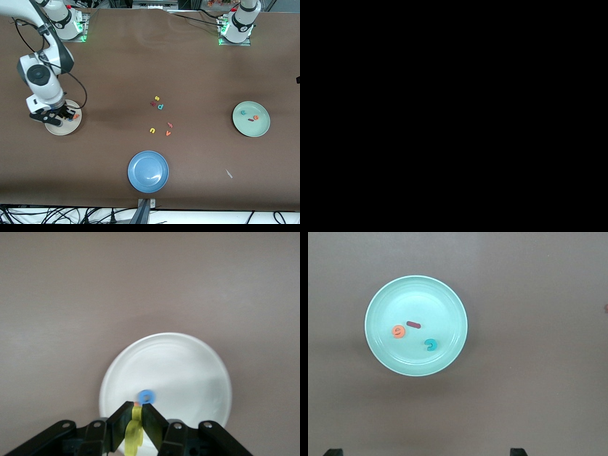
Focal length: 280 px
Input: Which side of the fingers is the round pale mint-green plate at (385, 300) on, and how far over? Give it in millimetres.
Output: Left by 105 mm
Input: If the end effector travels 540 mm straight along where it's pointed, does it stop short of the round pale mint-green plate at (385, 300)?
Output: Nope
Input: Teleop check: in the wrist view, should I jog up or down to line up with the round pale mint-green plate at (385, 300), and how far? Give it in millimetres.
Output: Up by 120 mm
